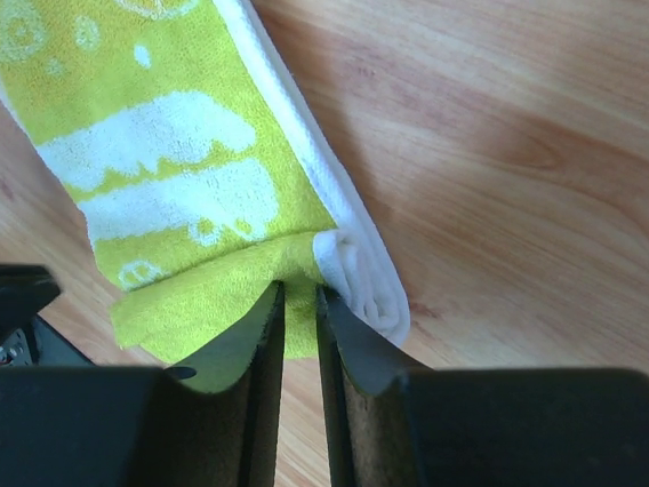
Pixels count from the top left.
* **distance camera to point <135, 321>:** 17.3 cm
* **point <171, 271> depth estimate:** 16.7 cm
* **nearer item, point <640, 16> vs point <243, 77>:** point <640, 16>
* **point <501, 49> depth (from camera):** 9.7 cm
